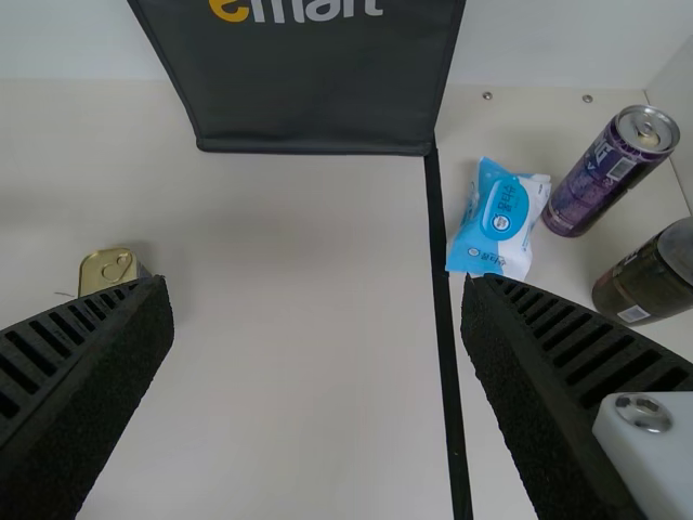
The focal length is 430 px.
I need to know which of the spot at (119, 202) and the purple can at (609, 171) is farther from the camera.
The spot at (119, 202)

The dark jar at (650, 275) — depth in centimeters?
38.0 centimeters

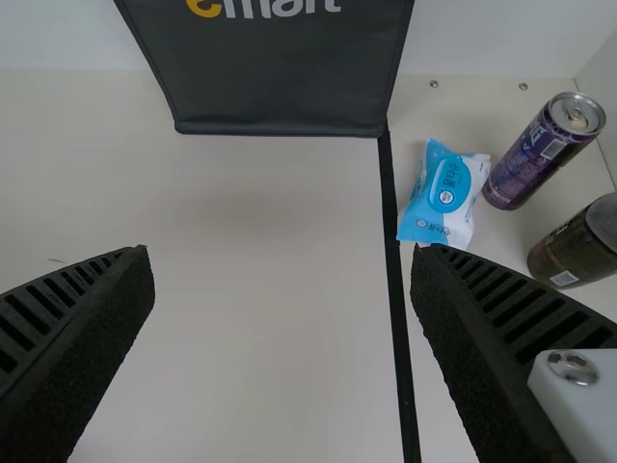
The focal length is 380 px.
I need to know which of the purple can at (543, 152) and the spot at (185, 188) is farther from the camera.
The spot at (185, 188)

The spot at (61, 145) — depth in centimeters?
53.0 centimeters

